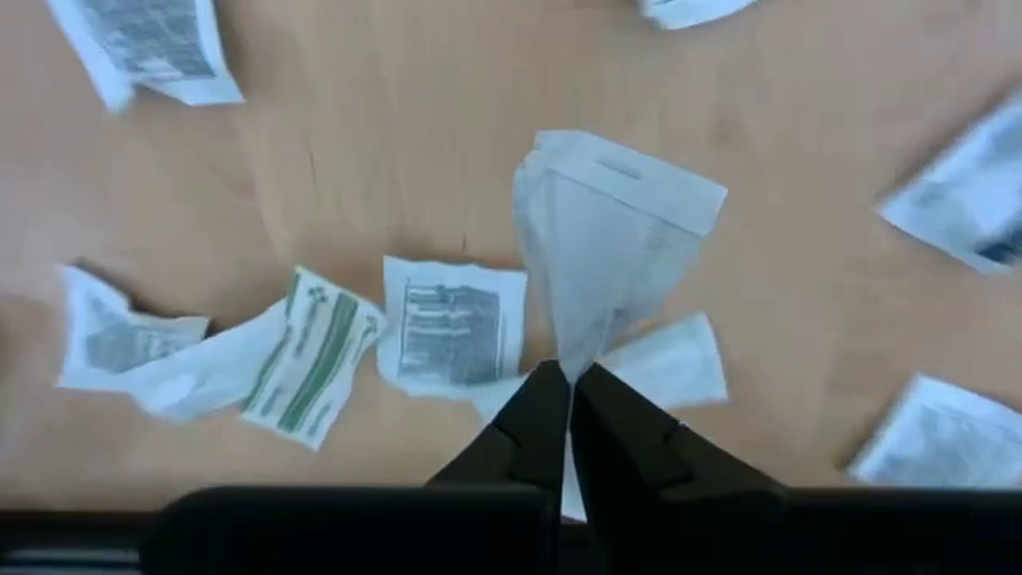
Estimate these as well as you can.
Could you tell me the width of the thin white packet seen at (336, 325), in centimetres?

3.0 cm

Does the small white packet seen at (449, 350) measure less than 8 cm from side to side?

yes

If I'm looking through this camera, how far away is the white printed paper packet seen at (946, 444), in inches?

7.5 in

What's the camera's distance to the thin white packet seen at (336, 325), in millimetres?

188 mm

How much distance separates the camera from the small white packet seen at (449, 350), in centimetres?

19.2 cm

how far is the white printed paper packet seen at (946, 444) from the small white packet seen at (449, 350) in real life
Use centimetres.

18.8 cm

